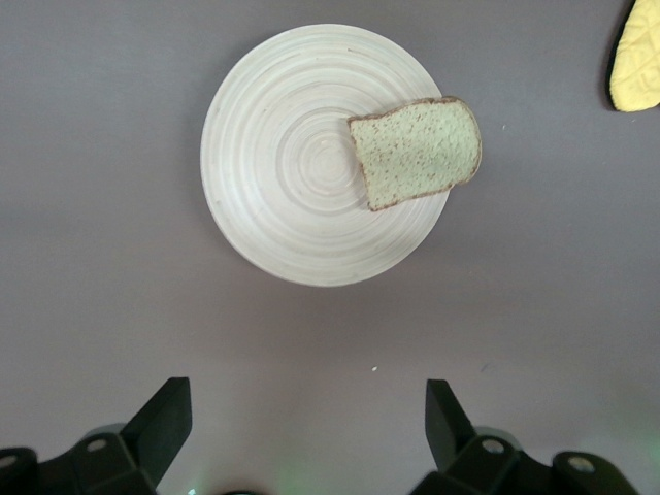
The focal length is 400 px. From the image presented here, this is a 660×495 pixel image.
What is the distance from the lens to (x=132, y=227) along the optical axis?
1.631ft

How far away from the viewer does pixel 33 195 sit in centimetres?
46.7

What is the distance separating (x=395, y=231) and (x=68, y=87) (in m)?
0.413

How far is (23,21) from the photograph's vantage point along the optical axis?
41.2 cm

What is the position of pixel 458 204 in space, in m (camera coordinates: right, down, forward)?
(0.174, -0.066, 0.557)

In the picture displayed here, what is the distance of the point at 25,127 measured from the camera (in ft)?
1.454

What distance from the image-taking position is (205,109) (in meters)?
0.469

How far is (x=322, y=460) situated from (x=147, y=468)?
61.7cm

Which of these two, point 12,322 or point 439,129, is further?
point 12,322

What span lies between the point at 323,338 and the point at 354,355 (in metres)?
0.058

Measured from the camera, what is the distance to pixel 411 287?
0.587m

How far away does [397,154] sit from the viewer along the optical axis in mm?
478

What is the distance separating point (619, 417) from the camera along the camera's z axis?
74.4cm

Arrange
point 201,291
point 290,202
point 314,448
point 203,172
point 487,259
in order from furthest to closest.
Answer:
1. point 314,448
2. point 487,259
3. point 201,291
4. point 290,202
5. point 203,172

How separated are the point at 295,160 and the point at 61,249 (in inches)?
12.23

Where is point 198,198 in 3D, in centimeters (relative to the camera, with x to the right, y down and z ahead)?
(-16.9, -6.7, 50.1)
